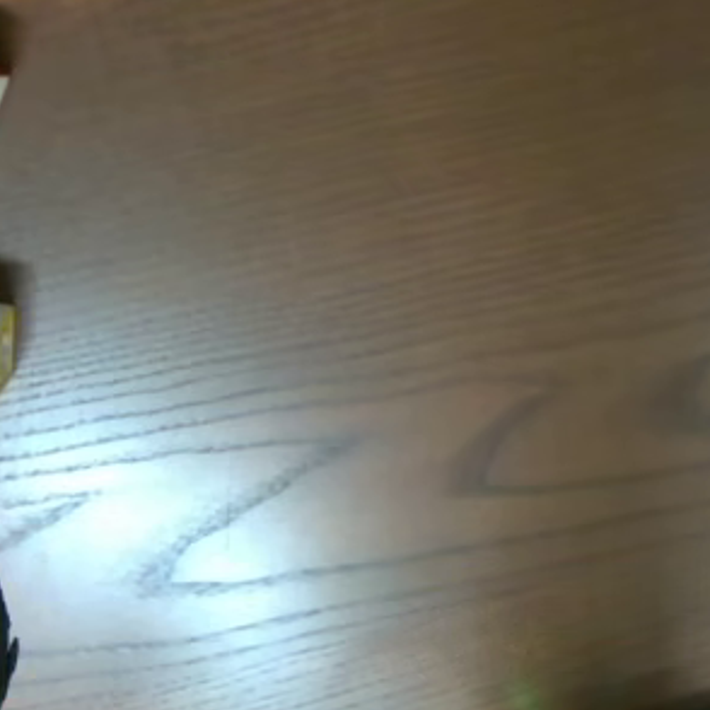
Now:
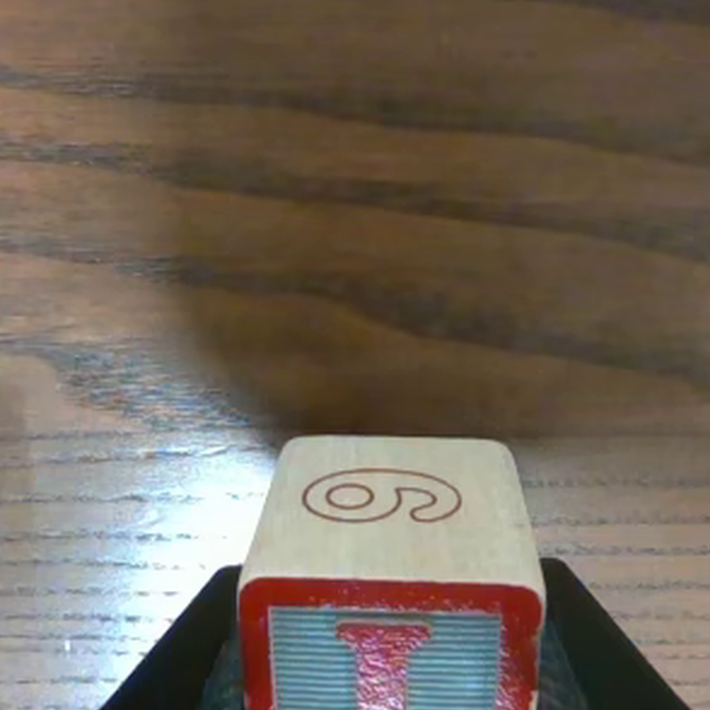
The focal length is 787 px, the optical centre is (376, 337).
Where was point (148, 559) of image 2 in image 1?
out of view
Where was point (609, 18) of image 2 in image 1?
out of view
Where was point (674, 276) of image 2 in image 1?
out of view
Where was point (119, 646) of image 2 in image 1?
out of view
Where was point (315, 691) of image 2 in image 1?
out of view
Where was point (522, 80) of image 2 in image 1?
out of view
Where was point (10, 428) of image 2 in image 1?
out of view
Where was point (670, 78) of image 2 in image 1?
out of view
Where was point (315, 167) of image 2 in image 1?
out of view
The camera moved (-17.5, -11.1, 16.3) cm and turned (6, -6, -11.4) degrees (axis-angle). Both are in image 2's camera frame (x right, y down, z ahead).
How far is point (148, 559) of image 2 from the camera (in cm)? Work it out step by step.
In image 1: out of view, so can't triangulate
Depth ≈ 12.1 cm
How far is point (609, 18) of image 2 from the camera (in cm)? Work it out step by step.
In image 1: out of view, so can't triangulate
Depth ≈ 10.4 cm
